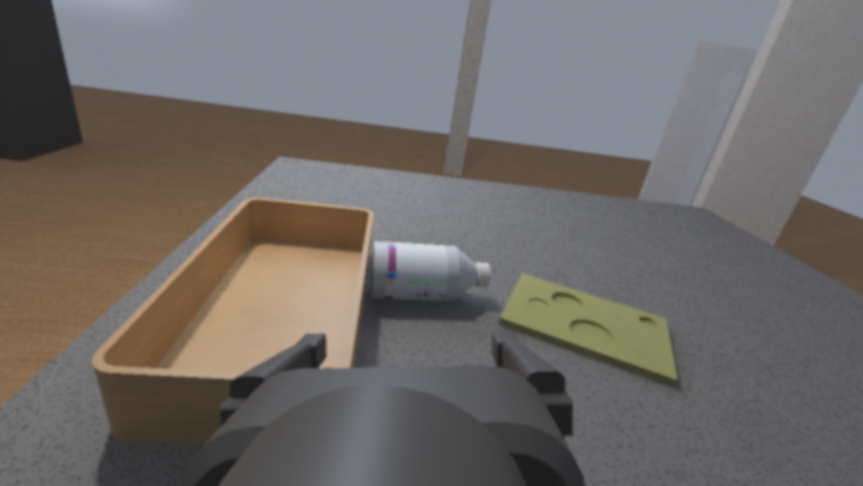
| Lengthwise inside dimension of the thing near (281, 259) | 32 centimeters |
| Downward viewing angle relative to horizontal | 25 degrees |
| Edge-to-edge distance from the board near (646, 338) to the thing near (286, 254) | 16 centimeters |
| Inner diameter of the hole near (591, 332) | 5 centimeters |
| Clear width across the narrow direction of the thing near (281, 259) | 16 centimeters |
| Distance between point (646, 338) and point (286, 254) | 46 centimeters |
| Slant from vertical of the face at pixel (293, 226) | 0 degrees |
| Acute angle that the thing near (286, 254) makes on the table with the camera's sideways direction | 86 degrees |
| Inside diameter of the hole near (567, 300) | 4 centimeters |
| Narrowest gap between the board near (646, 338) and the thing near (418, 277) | 3 centimeters |
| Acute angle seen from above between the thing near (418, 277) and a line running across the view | 8 degrees |
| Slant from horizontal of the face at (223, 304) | 0 degrees |
